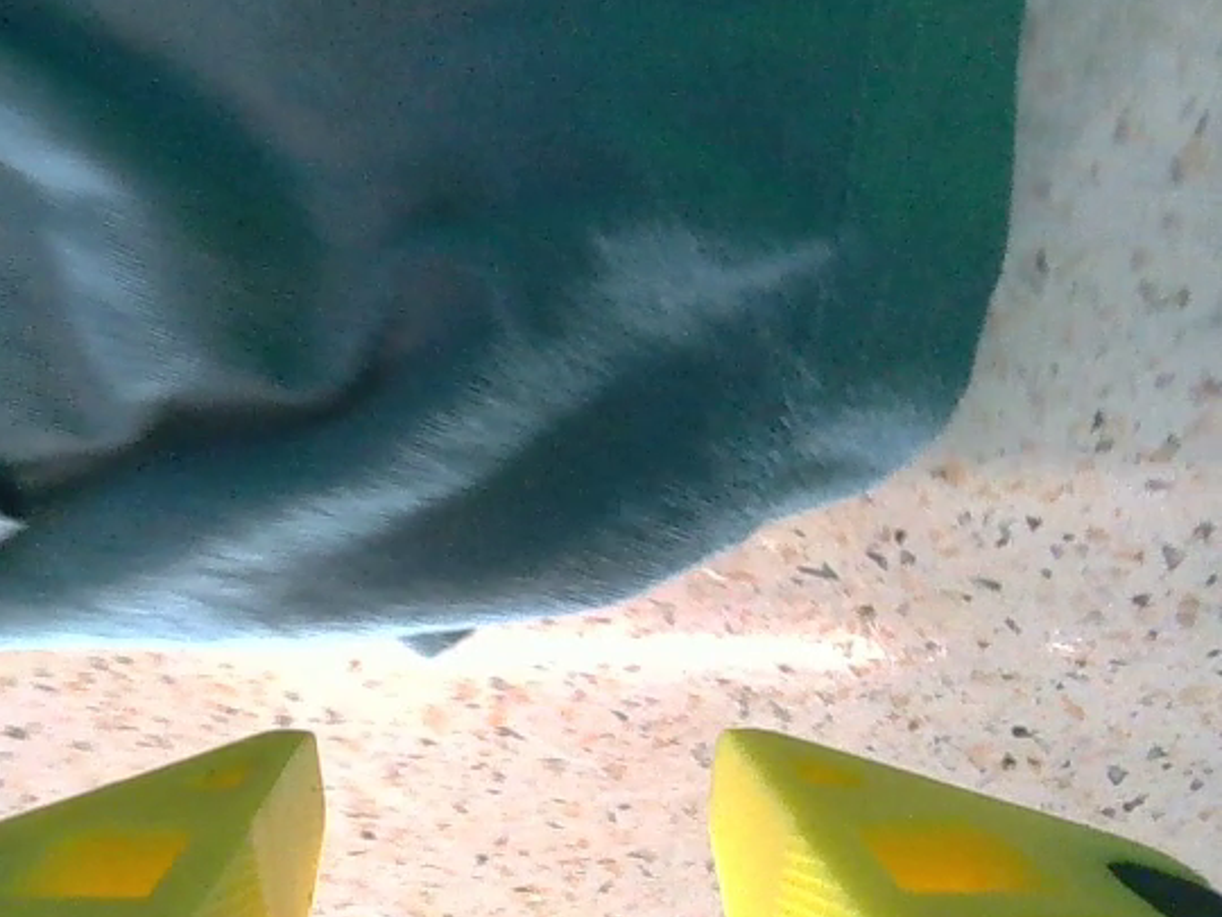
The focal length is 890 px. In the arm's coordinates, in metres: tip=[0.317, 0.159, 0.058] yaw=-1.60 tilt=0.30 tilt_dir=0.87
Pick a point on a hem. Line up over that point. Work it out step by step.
Hem: at (503, 585)
Where the gripper would land: (584, 584)
Gap right in the picture ≈ -0.008 m
Gap up in the picture ≈ 0.007 m
Picture right, in the arm's axes = (cos(yaw), sin(yaw)) = (cos(-1.60), sin(-1.60)) = (-0.029, -1.000)
Picture up, in the arm's axes = (-sin(yaw), cos(yaw)) = (1.000, -0.029)
Move = gap right · picture right + gap up · picture up = -0.008 · (-0.029, -1.000) + 0.007 · (1.000, -0.029) = (0.007, 0.008) m
Goal = tip + move = (0.317, 0.159) + (0.007, 0.008) = (0.324, 0.167) m
Distance to move = √(0.007² + 0.008²) = 0.011 m
Lined up to begin with (within 0.02 m)? 0.011 < 0.02, so yes
